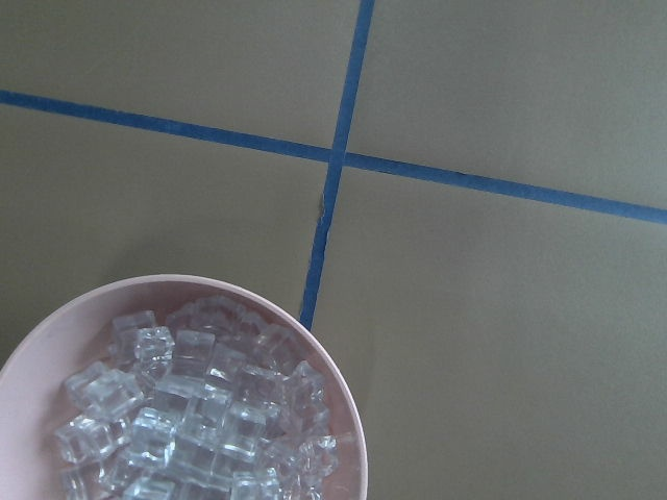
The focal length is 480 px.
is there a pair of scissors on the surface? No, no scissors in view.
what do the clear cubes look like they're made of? They look like clear plastic or acrylic, though they could be ice.
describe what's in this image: A pale pink bowl full of clear cubes sits at the lower left on a dull grey-brown surface marked with crossing blue lines that look like tape.
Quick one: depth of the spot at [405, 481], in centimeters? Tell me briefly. 34.0 cm from the camera.
